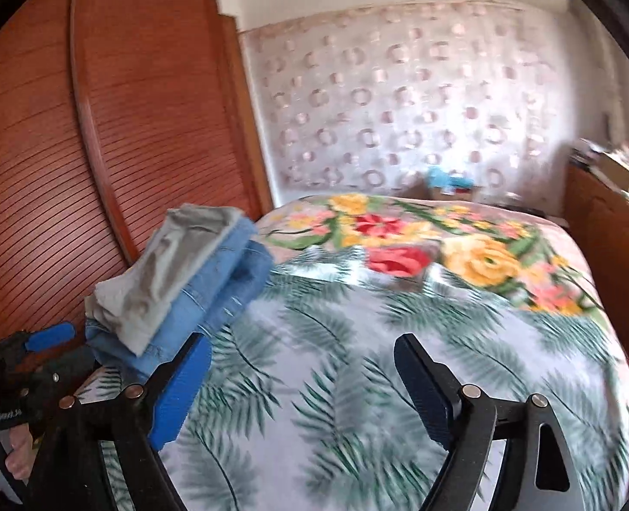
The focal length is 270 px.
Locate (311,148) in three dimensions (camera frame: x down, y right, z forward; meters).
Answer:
(-0.851, -0.014, 2.029)

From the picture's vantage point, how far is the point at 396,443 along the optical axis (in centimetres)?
16.4

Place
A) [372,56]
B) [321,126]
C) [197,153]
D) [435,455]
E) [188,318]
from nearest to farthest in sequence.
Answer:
1. [435,455]
2. [188,318]
3. [197,153]
4. [372,56]
5. [321,126]

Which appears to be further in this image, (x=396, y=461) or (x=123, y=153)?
(x=123, y=153)

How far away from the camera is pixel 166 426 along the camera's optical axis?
6.1 cm

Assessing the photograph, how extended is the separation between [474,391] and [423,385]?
19mm

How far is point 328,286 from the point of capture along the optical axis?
0.35 m

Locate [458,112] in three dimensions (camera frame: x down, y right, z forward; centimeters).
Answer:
(-96.6, 97.1, 143.9)

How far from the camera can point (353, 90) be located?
5.447 ft

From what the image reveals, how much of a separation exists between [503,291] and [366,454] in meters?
0.71

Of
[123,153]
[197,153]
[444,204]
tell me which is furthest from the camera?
[444,204]

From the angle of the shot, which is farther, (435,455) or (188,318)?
(188,318)

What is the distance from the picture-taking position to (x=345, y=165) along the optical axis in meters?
1.99

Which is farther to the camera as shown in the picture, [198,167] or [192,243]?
[198,167]

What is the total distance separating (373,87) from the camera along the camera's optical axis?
5.227ft

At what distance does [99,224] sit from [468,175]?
2058mm

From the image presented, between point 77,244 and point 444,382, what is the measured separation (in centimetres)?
90.1

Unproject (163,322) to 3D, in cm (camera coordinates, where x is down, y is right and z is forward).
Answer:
(7.5, -17.3, 26.8)

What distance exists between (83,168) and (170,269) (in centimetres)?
64.5

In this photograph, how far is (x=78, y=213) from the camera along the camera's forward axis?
56.5cm

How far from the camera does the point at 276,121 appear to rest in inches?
79.79

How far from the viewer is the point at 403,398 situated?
198mm

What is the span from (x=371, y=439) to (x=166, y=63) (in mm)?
1207
